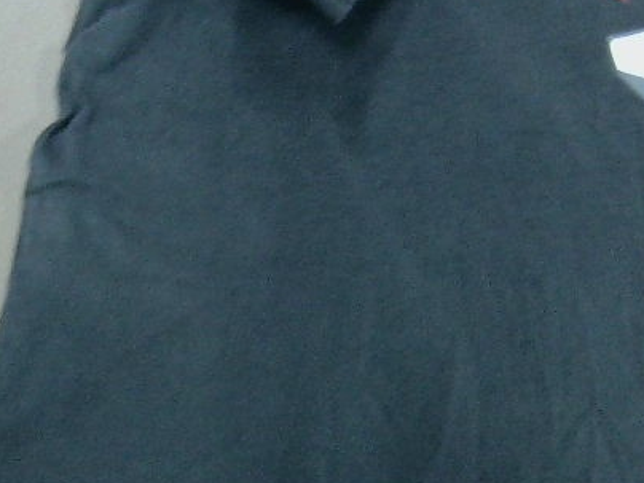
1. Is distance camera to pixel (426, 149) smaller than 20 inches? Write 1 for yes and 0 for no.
1
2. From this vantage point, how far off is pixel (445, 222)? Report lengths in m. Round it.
Its depth is about 0.27 meters.
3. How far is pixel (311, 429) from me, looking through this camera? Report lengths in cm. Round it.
22 centimeters, roughly.
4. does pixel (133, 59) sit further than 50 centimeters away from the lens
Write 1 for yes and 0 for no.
0
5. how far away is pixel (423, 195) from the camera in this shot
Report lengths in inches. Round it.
Its depth is about 11 inches.
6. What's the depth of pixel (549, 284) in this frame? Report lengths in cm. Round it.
The camera is 27 centimeters from pixel (549, 284).
